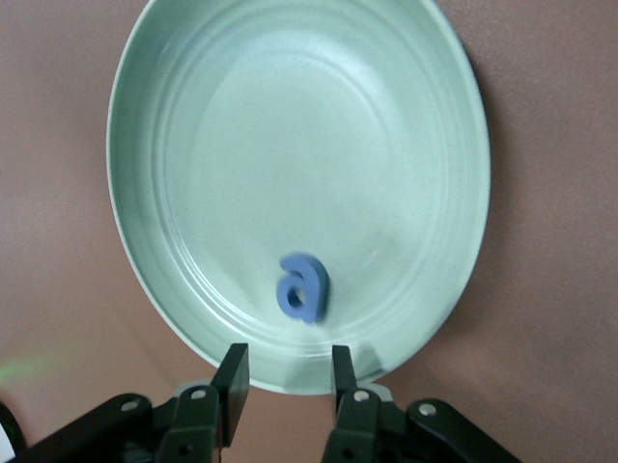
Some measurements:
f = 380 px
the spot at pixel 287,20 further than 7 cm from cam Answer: yes
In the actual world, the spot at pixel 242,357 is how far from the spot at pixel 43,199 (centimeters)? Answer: 26.3 cm
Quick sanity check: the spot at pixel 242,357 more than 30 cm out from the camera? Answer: no
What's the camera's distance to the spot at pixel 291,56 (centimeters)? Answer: 16.9 cm
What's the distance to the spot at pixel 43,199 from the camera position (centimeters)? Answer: 30.8 cm
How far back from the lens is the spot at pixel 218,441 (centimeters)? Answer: 10.8 cm
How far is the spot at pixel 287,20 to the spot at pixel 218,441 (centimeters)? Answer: 16.6 cm
